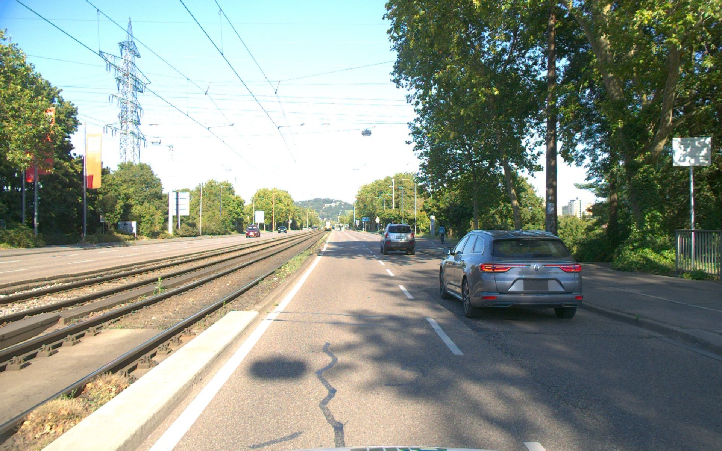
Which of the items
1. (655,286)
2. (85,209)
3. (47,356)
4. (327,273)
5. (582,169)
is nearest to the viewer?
(47,356)

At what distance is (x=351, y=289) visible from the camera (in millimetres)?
15292

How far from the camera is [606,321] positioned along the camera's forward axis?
1010 centimetres

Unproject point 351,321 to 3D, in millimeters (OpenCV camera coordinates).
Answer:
(-251, 1544, 9922)

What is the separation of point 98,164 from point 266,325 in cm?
4837

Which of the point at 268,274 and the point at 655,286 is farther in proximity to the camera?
the point at 268,274

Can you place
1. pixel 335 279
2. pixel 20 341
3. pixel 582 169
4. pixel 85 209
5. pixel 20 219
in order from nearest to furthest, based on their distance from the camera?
pixel 20 341 < pixel 335 279 < pixel 582 169 < pixel 20 219 < pixel 85 209

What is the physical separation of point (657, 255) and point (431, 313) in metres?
10.4

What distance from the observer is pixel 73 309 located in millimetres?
12179

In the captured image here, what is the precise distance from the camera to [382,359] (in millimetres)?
7151

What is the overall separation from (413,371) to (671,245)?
14.8 m

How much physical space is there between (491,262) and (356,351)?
2.84 meters

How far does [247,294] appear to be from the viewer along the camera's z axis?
14.8 metres

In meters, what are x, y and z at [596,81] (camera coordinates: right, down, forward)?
(9.07, -5.28, 23.96)

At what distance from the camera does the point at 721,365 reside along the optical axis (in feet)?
22.6

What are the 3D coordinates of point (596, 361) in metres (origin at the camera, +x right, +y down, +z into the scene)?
(2.68, 1.55, 7.09)

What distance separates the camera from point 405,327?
30.6 feet

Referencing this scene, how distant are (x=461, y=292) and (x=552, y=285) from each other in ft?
8.49

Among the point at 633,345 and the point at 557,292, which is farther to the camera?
the point at 557,292

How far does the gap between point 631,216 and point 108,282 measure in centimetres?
1627

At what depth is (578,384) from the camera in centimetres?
616

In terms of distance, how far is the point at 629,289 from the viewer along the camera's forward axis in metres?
13.9
